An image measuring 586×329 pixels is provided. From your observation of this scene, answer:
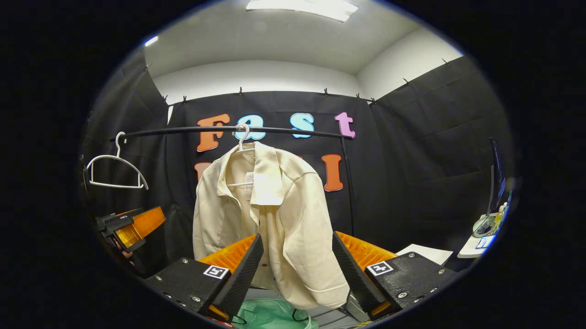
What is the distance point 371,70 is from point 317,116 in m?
1.878

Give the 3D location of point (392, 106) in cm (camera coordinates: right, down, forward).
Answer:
(98.7, -70.6, 110.7)

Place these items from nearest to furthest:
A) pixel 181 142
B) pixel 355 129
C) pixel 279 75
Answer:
pixel 181 142 < pixel 355 129 < pixel 279 75

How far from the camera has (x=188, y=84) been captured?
3.745ft

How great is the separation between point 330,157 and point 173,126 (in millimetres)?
1439

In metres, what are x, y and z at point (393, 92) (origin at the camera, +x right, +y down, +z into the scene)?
(1.053, -0.914, 1.082)

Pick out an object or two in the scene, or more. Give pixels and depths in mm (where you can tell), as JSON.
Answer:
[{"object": "white wall", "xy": [256, 75], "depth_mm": 1639}, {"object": "green hamper", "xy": [270, 315]}]

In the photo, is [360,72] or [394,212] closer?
[394,212]

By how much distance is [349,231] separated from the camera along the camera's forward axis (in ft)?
3.538

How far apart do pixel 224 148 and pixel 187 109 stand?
26.15 inches

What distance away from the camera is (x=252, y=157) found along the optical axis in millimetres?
412

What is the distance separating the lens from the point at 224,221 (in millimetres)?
375

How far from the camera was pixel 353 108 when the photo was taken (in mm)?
1261

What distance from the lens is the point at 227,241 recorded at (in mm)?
370

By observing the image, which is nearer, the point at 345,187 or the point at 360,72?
the point at 345,187

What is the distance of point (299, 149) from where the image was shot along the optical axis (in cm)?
110.4

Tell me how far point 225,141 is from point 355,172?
1066mm

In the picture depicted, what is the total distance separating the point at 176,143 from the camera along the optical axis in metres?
0.919
